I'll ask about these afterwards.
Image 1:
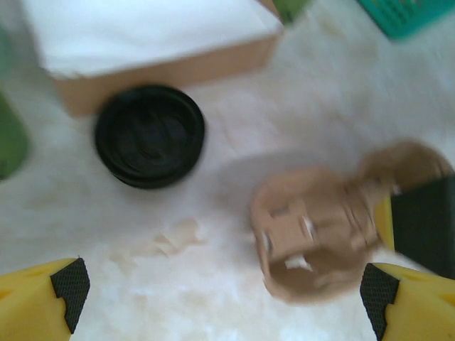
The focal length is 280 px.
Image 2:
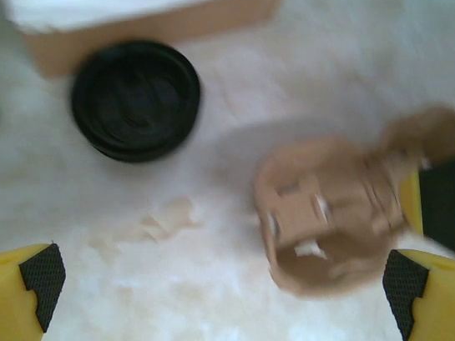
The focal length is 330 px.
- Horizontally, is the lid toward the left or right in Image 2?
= left
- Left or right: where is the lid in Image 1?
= left
